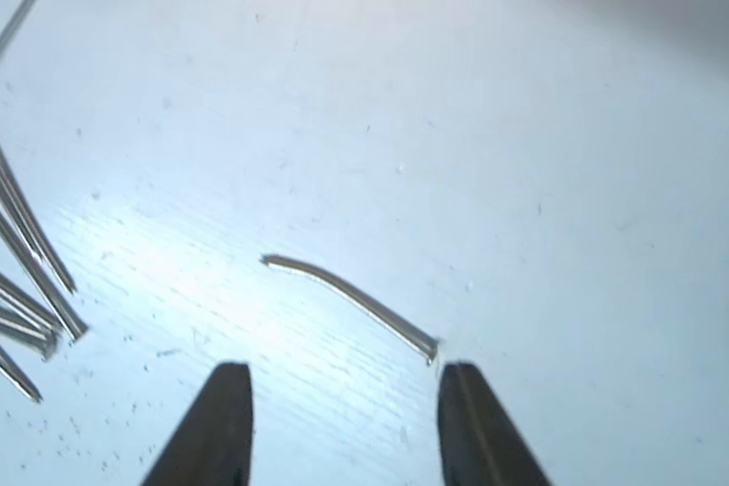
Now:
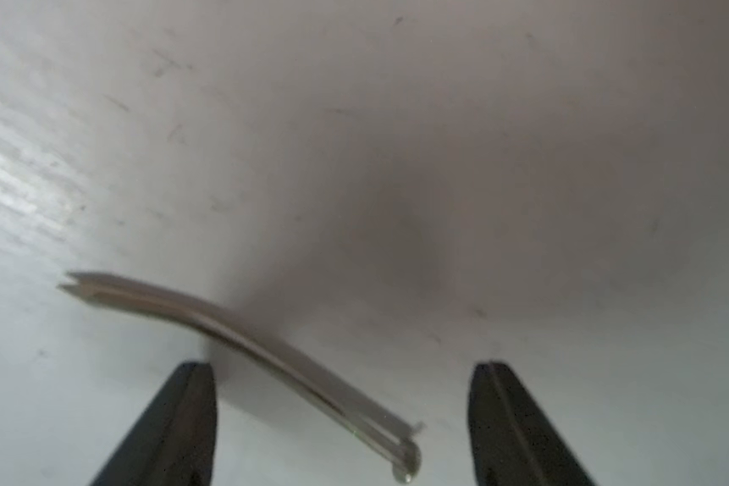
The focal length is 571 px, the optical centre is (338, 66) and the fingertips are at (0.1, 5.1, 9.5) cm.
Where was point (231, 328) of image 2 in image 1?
[333, 280]
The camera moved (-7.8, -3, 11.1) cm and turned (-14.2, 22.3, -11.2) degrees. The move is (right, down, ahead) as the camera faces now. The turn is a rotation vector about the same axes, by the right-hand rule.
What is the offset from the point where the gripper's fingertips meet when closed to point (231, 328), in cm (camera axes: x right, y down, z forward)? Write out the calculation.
Same point in image 1: (333, 280)
Lens distortion: small
Corrected for the turn = (333, 280) rotated by (14.2, -22.3, 11.2) degrees = (75, 113)
Shift in y = 113 - 328 = -215 px
Pixels from centre = 113 - 66 = 47 px
Depth = (focal length * move down - pixels from centre * move ahead) / shift = (571 * (-3) - 47 * 11.1) / (-215) = (-1713 - 521.7) / (-215) = -2234.7 / (-215) = 10.4 cm
Right of the camera: about -2.0 cm
Down from the camera: about 4.5 cm
From the fingertips = (right, down, depth) - fingertips = (-2.0, 4.5, 10.4) - (0.1, 5.1, 9.5) = (-2.1, -0.6, 0.9) cm
Between the fingers? maybe
